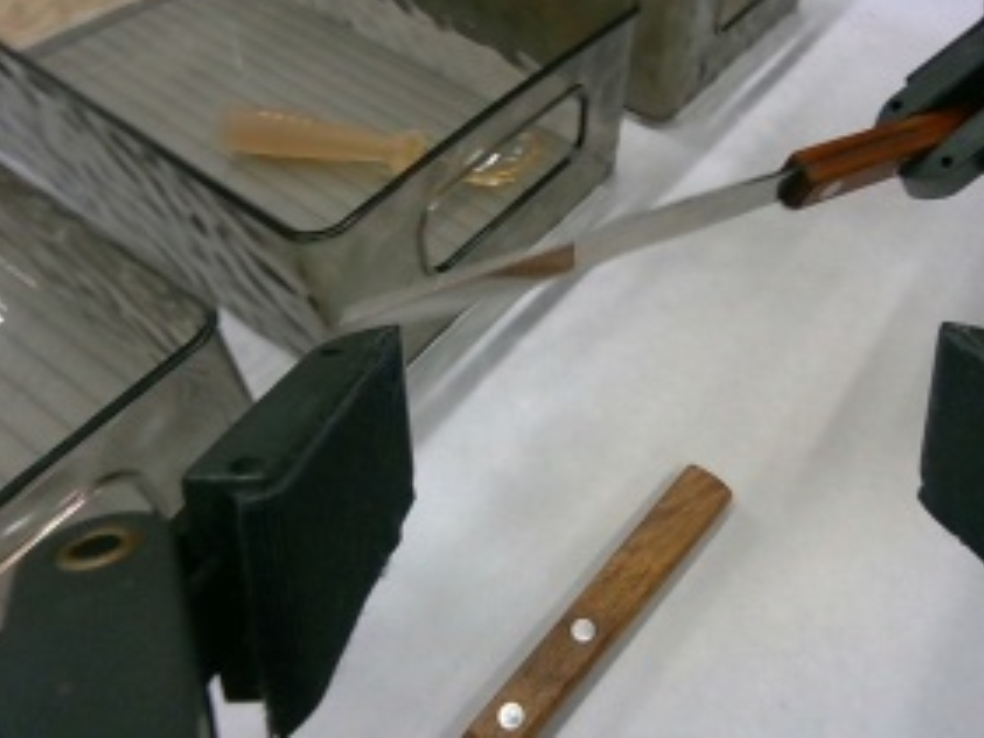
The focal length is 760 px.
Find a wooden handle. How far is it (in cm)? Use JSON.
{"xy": [604, 606], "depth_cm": 20.0}
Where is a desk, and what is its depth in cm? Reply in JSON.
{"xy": [849, 424], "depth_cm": 25.4}
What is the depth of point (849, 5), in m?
0.421
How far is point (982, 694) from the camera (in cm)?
20.4
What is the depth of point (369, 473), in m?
0.085
